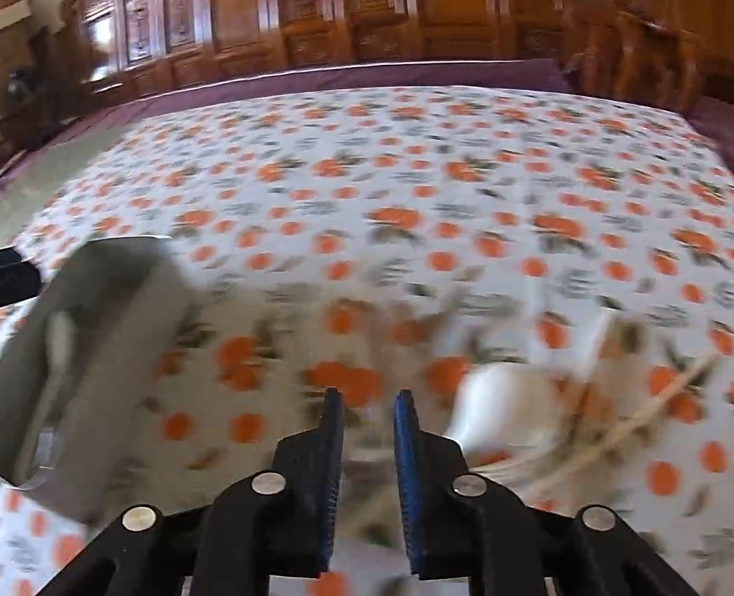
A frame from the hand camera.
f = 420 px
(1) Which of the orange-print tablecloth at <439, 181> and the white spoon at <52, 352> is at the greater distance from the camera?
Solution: the orange-print tablecloth
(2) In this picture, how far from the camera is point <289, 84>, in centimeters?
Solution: 106.0 centimeters
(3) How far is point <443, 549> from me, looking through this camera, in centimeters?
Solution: 6.5 centimeters
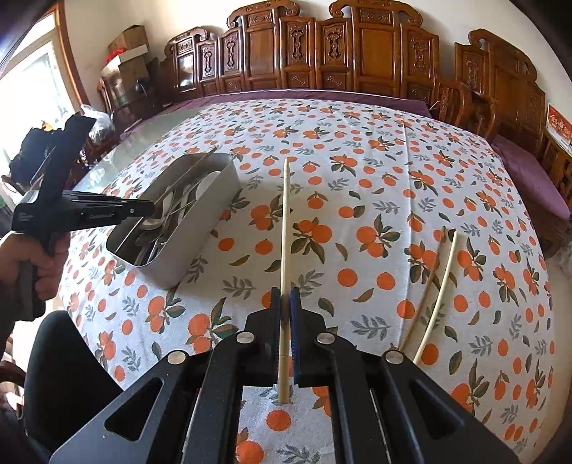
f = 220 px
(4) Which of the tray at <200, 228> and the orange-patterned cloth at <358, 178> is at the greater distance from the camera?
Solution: the orange-patterned cloth
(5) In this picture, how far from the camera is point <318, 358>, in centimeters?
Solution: 7.3 centimeters
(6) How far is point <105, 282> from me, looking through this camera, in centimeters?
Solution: 25.2 centimeters
